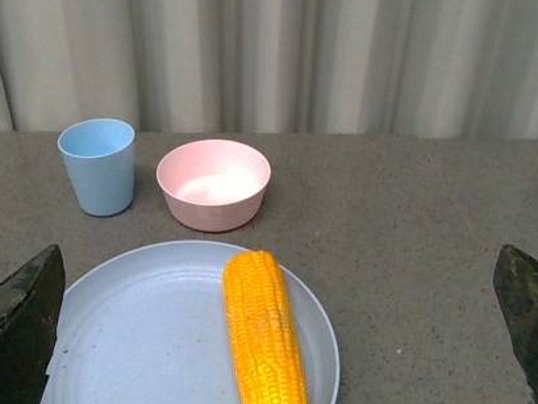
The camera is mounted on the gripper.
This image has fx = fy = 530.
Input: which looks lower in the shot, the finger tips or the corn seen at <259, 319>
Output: the corn seen at <259, 319>
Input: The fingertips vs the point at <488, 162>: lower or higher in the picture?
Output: lower
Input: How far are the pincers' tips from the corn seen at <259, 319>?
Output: 289 mm
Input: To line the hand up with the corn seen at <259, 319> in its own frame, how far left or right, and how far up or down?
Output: right: 15 mm and down: 224 mm
